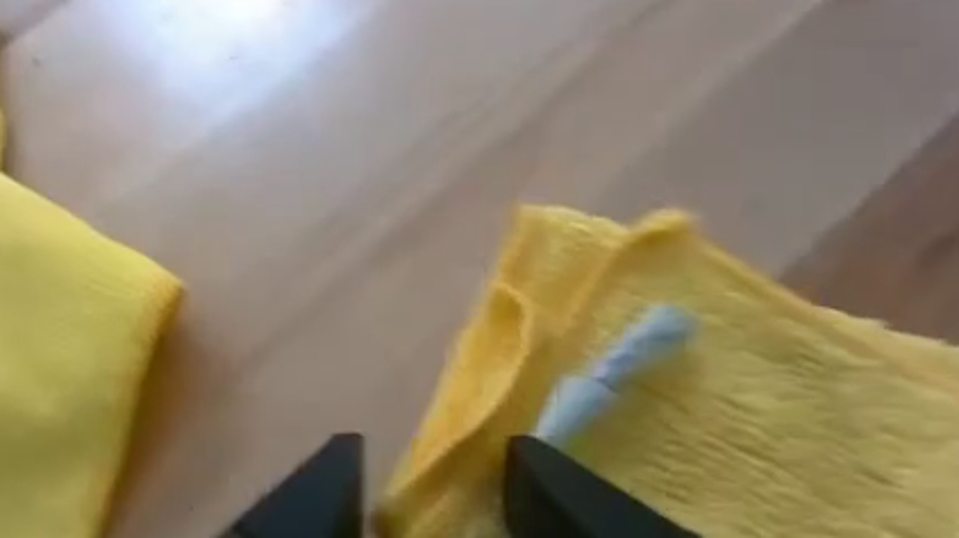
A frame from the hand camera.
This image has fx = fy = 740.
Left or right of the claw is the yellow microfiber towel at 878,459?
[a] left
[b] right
[b]

